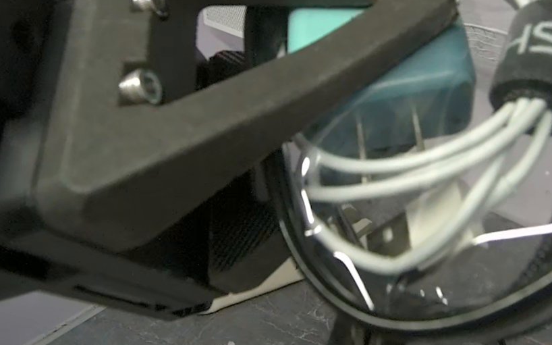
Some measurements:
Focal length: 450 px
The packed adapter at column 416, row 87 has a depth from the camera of 3.2 inches.
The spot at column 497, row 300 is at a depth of 2.8 inches.
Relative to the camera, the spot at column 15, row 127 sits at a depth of 3.4 inches.
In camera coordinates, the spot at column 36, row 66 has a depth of 3.5 inches.
